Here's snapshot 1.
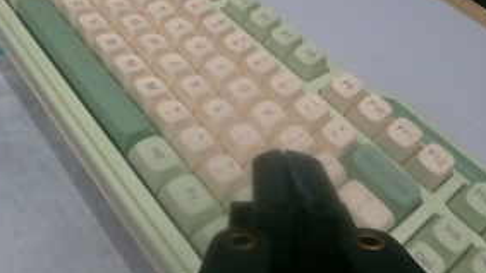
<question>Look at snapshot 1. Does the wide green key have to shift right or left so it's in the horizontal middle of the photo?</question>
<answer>Left</answer>
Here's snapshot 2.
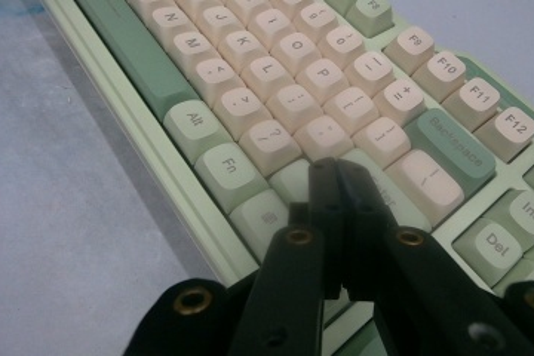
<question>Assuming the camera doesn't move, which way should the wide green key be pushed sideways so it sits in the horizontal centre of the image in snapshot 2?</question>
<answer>Left</answer>
